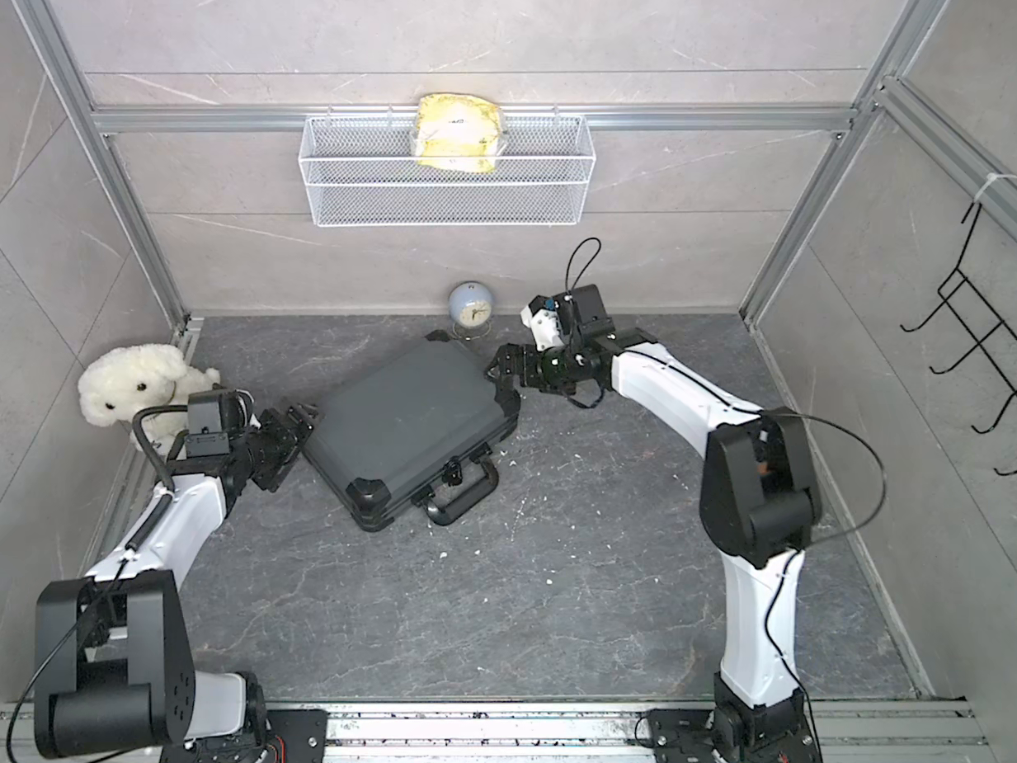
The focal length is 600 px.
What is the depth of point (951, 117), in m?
0.80
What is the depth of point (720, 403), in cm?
60.5
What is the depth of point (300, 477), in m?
0.99
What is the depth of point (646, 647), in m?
0.83
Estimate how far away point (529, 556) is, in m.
0.91
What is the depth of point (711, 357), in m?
1.17
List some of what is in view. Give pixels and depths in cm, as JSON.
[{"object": "yellow packet in basket", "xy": [456, 133], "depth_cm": 87.7}, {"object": "white wire mesh basket", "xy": [348, 175], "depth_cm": 90.6}, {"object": "black wire hook rack", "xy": [967, 346], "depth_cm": 75.4}]
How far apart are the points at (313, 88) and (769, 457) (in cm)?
79.7
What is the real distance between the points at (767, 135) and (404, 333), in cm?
71.4
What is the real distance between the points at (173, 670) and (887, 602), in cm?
101.1
